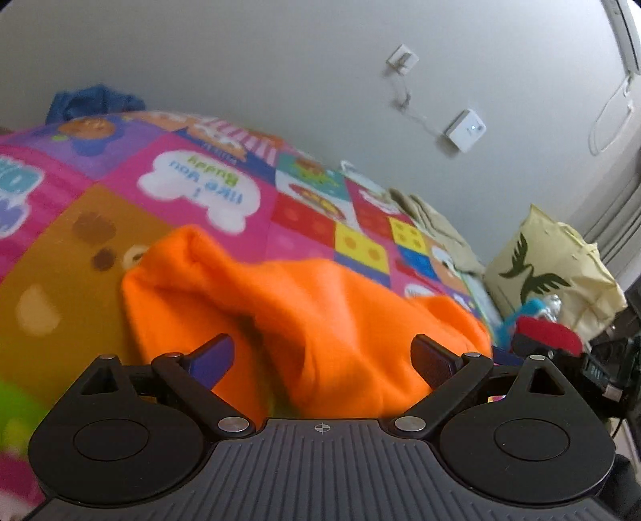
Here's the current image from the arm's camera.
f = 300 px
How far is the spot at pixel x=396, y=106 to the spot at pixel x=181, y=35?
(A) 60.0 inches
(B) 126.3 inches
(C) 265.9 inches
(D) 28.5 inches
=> D
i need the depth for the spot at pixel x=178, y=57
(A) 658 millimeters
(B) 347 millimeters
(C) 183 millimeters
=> A
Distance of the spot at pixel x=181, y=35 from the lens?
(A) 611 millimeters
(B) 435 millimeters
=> A
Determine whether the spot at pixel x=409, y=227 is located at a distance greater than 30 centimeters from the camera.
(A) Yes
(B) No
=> A
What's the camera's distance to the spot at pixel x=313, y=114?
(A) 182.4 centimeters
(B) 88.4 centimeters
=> B
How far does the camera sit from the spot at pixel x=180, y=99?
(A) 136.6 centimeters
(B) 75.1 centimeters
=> B
